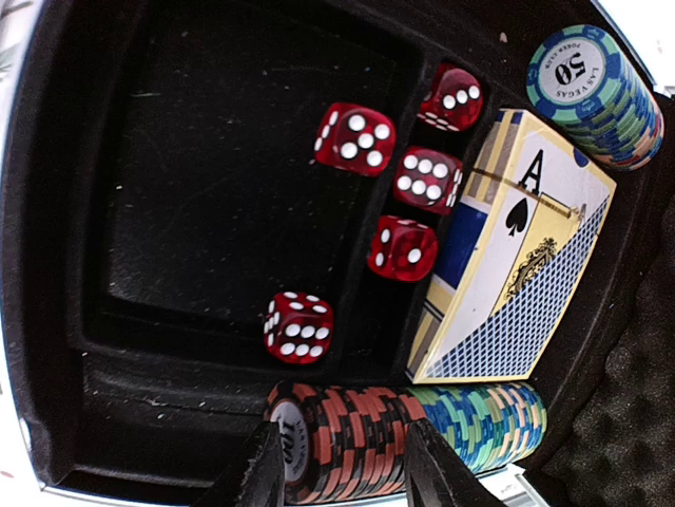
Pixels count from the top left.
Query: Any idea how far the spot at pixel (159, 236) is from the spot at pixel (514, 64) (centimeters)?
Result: 12.8cm
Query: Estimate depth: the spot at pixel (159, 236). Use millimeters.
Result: 85mm
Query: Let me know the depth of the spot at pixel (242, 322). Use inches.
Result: 3.9in
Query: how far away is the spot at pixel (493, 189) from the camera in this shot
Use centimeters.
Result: 9.4cm
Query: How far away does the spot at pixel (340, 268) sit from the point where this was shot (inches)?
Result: 4.0in
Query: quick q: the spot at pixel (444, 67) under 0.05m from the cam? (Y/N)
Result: N
